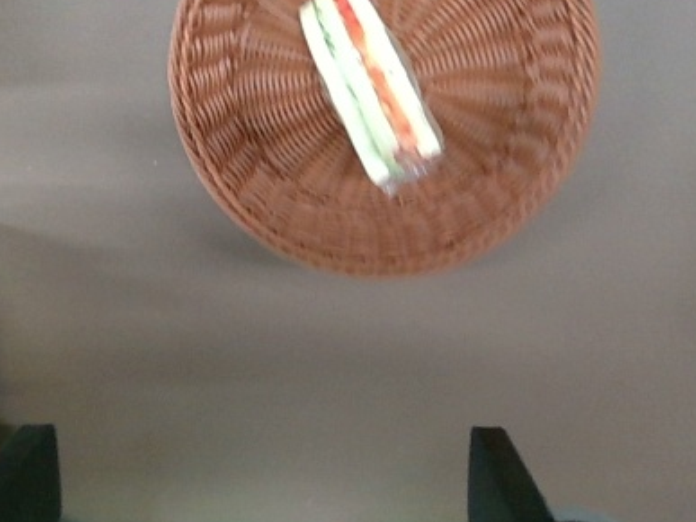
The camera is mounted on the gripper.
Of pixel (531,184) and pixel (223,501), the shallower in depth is pixel (531,184).
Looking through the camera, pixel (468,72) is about 51.0cm away.
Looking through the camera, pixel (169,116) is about 53.9cm away.
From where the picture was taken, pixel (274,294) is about 59.9cm away.
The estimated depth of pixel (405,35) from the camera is 49.0cm.
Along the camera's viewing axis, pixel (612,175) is 55.8cm out.
